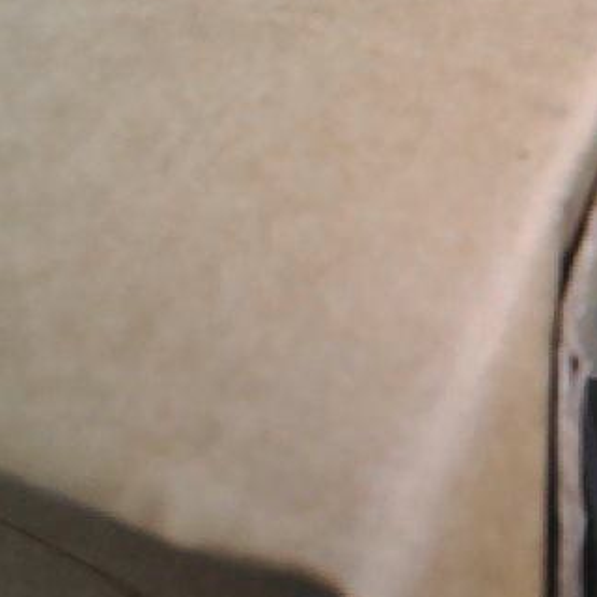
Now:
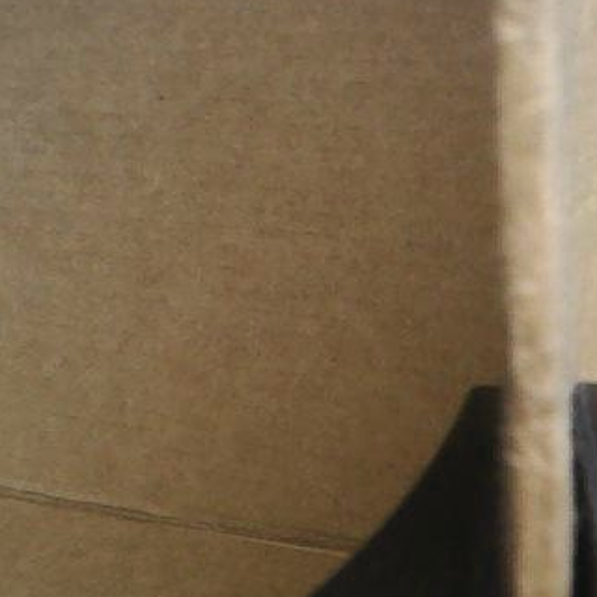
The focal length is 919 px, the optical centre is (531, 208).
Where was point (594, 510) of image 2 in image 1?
on the gripper
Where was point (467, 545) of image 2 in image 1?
on the gripper
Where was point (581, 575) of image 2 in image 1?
on the gripper
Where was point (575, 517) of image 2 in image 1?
on the gripper
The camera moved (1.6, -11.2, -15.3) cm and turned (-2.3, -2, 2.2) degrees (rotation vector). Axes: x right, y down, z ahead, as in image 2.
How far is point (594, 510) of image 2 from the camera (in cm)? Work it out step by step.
In image 1: it moves with the camera, so can't triangulate
Depth ≈ 8.8 cm
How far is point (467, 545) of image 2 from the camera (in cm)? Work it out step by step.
In image 1: it moves with the camera, so can't triangulate
Depth ≈ 8.1 cm
